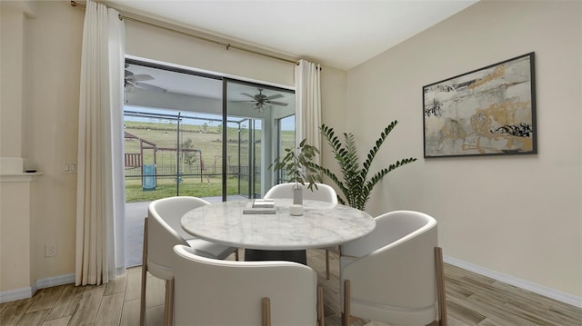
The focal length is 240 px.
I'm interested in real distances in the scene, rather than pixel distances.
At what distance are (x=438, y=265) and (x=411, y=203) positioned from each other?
2.11m

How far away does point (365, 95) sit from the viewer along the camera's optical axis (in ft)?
12.3

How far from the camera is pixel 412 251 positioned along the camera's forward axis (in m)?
1.10

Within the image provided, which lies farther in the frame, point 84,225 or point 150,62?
point 150,62

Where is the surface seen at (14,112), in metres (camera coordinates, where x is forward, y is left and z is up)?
(2.03, 2.30, 0.42)

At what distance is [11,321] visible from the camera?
67.1 inches

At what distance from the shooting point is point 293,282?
77cm

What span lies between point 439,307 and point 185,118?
6.01m

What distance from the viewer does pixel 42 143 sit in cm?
221

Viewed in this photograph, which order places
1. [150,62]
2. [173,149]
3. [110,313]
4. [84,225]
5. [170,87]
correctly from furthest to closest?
[173,149]
[170,87]
[150,62]
[84,225]
[110,313]

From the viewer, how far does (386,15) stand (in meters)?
2.61

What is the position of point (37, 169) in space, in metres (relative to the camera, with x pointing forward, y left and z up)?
(2.20, 2.27, -0.06)

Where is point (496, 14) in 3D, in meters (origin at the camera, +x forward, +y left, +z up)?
(2.29, -1.92, 1.39)

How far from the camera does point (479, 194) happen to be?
242 centimetres

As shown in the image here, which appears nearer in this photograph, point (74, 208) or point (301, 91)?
point (74, 208)

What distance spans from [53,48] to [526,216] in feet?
14.7

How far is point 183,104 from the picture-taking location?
17.8 feet

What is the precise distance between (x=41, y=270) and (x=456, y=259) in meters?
4.03

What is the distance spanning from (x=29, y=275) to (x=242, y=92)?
2.92 m

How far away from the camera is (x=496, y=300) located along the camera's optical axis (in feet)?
6.41

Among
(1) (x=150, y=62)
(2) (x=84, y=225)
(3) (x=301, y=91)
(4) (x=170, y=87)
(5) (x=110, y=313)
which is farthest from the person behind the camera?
(4) (x=170, y=87)

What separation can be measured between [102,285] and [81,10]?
2.62m

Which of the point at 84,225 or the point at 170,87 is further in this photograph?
the point at 170,87
